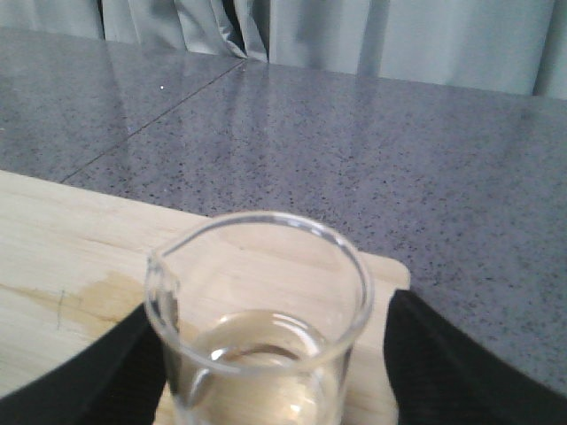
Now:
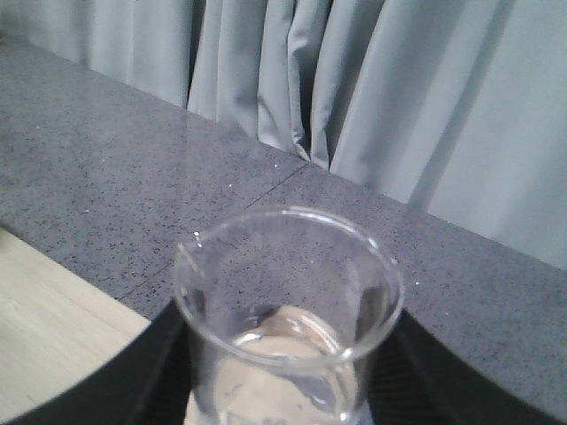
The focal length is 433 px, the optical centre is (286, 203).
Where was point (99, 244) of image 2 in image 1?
[19, 152]
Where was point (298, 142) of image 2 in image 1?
[228, 39]
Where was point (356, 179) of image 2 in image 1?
[299, 63]
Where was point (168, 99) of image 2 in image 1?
[83, 34]
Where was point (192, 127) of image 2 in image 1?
[113, 51]
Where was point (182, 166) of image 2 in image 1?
[106, 80]
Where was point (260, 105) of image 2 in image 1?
[181, 12]
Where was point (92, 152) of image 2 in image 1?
[2, 85]
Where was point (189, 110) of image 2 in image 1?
[107, 39]
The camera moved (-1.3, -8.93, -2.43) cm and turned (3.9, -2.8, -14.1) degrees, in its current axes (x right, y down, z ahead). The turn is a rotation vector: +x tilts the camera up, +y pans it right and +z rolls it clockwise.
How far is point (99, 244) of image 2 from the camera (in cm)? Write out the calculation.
Same point in image 1: (19, 152)
Lens distortion: small
With the camera's turn undone = (19, 152) rotated by (-3.9, 2.8, 14.1) degrees = (66, 124)
Parallax in y = 124 - 244 = -120 px
Pixels from centre = 124 - 203 = -79 px
Depth = (focal length * move down - pixels from centre * move ahead) / parallax = (433 * (-8.93) - (-79) * (-2.43)) / (-120) = (-3866.69 - 191.97) / (-120) = -4058.66 / (-120) = 33.8 cm
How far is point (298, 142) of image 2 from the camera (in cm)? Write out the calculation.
Same point in image 1: (228, 39)
Lens distortion: small
With the camera's turn undone = (228, 39) rotated by (-3.9, 2.8, 14.1) degrees = (287, 66)
Parallax in y = 66 - 142 = -76 px
Pixels from centre = 66 - 203 = -137 px
Depth = (focal length * move down - pixels from centre * move ahead) / parallax = (433 * (-8.93) - (-137) * (-2.43)) / (-76) = (-3866.69 - 332.91) / (-76) = -4199.6 / (-76) = 55.3 cm
